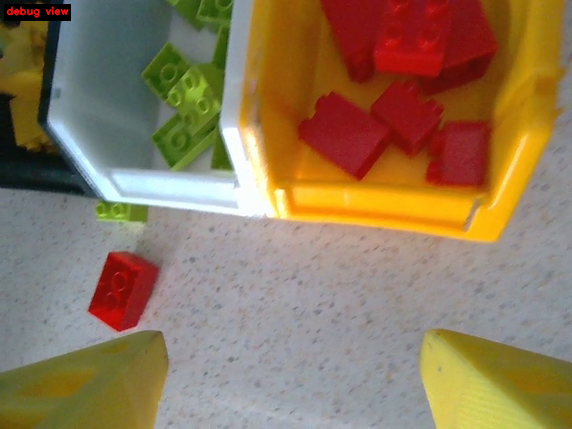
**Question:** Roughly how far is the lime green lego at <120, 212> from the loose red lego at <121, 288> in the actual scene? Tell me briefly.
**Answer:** About 0.054 m apart.

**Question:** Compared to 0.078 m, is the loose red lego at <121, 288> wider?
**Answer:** no

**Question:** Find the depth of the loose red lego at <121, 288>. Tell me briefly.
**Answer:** 0.244 m or so.

